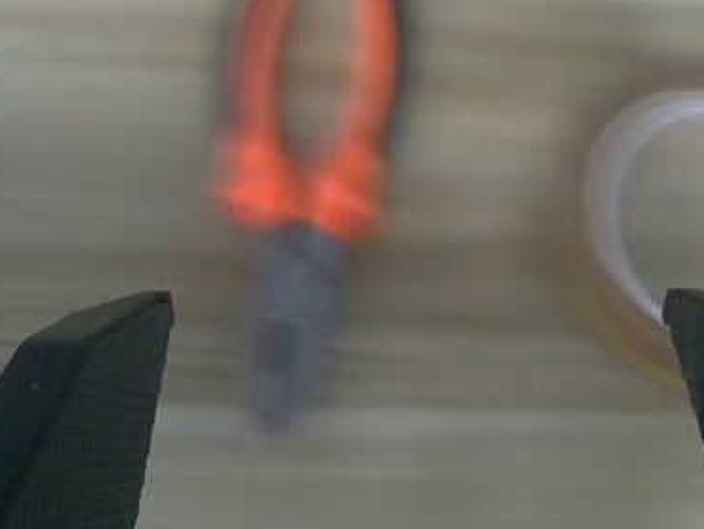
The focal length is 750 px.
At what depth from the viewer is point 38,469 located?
0.206 feet

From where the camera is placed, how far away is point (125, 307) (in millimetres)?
90

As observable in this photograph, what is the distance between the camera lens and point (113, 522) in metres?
0.08

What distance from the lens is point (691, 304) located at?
0.319 ft

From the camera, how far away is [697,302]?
0.315 ft

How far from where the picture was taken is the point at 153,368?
9.5 centimetres

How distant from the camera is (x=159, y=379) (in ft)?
0.32

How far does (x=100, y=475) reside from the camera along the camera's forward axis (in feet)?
0.25

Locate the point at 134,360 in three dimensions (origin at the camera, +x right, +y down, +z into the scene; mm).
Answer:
(-26, 11, 88)

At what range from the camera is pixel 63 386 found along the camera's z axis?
69mm
